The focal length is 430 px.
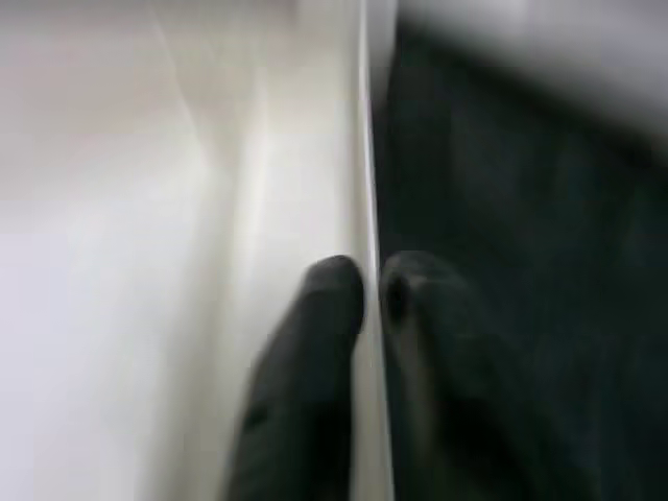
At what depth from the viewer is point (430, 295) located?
0.07 meters

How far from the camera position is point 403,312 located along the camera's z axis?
0.07 metres

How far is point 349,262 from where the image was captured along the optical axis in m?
0.10
